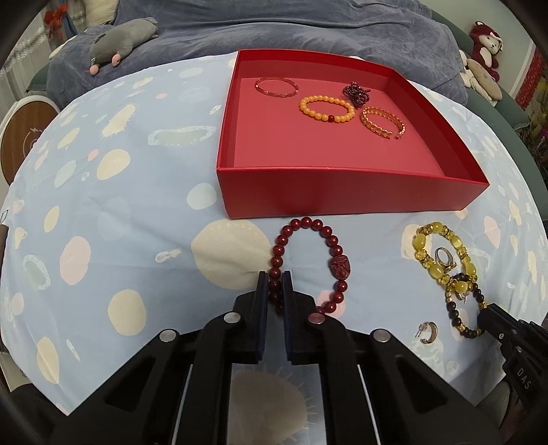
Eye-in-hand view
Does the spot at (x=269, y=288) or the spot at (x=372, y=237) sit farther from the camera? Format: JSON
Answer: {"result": "spot at (x=372, y=237)"}
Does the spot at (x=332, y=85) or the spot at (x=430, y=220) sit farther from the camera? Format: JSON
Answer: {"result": "spot at (x=332, y=85)"}
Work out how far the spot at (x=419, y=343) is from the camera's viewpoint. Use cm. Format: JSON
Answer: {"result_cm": 10.6}
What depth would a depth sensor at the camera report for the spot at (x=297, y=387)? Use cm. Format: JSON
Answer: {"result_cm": 9.6}
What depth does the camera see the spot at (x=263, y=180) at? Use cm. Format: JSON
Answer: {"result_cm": 11.2}
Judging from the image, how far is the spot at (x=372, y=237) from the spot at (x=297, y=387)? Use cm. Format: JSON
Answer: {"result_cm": 11.5}
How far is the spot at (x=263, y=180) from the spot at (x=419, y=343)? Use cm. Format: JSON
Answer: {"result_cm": 15.6}
